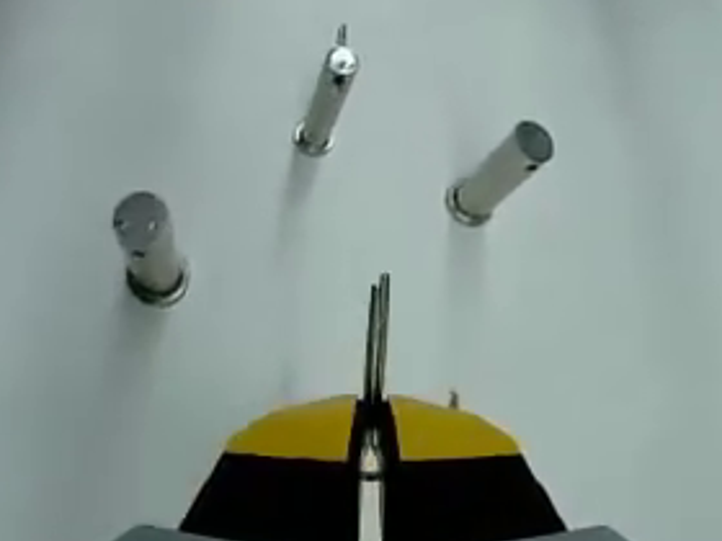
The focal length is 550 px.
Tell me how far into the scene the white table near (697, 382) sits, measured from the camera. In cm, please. 27.9
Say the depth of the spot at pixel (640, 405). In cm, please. 26.4
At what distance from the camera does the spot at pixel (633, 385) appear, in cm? 26.6
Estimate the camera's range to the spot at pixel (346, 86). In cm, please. 20.6
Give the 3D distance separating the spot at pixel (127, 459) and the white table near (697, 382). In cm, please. 30.1
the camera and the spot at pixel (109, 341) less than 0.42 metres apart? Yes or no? Yes.
